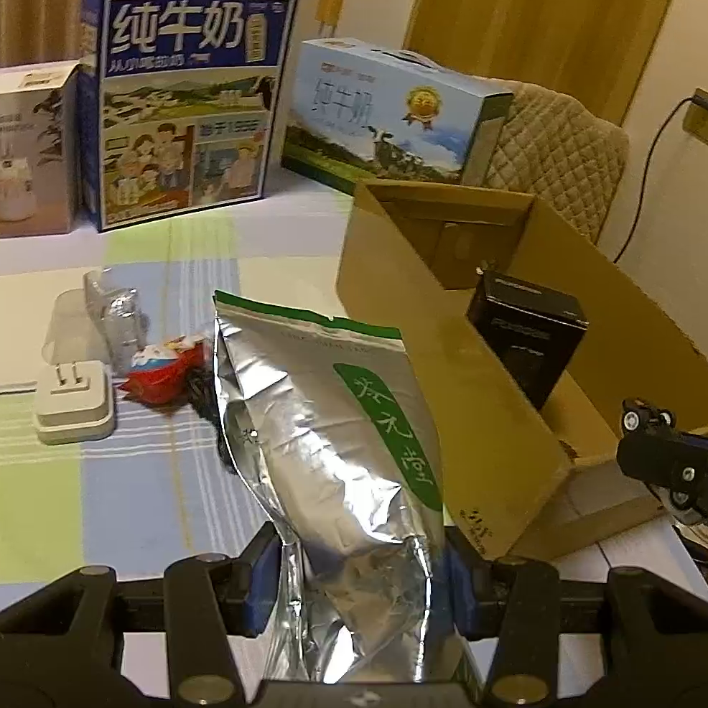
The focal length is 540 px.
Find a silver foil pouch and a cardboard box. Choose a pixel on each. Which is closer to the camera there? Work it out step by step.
Silver foil pouch: pixel (332, 439), depth ≈ 14.3 cm
Cardboard box: pixel (515, 231), depth ≈ 56.8 cm
Comparison: 14.3 < 56.8
Closer: silver foil pouch
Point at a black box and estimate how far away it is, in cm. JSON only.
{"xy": [536, 325], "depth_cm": 37.1}
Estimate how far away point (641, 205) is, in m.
0.913
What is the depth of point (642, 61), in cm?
79.3
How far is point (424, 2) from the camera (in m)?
0.638
